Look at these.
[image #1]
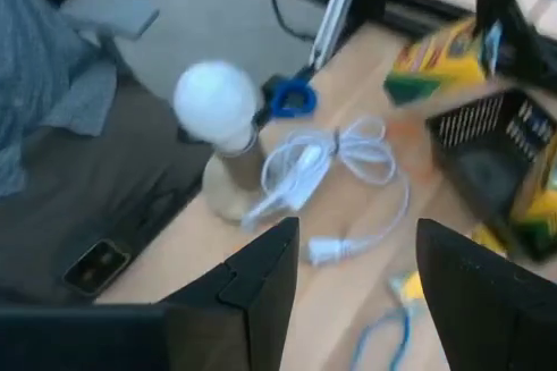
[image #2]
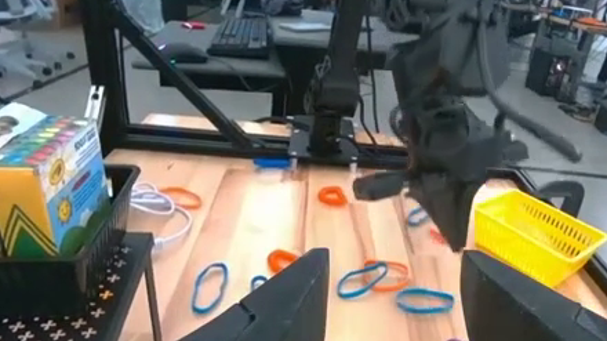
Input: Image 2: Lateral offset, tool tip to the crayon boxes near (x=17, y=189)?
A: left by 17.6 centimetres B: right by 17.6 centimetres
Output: A
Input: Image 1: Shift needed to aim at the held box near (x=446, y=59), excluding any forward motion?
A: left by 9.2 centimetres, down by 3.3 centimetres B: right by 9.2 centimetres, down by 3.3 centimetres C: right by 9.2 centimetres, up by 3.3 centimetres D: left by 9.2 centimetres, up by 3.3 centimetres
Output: C
